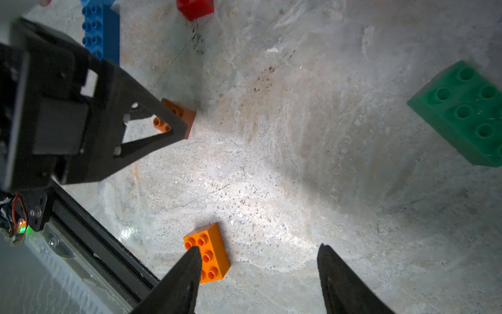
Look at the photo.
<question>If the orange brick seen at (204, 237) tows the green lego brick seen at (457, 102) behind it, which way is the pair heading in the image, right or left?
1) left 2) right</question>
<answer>1) left</answer>
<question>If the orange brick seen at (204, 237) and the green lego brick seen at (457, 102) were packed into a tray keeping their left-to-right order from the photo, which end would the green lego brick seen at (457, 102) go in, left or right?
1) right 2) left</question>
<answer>1) right</answer>
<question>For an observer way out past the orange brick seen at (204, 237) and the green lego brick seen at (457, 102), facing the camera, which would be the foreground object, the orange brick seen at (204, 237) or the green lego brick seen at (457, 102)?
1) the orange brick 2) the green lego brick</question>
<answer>1) the orange brick</answer>
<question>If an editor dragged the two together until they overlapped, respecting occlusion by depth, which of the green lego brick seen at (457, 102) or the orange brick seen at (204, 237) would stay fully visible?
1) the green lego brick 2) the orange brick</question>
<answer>1) the green lego brick</answer>
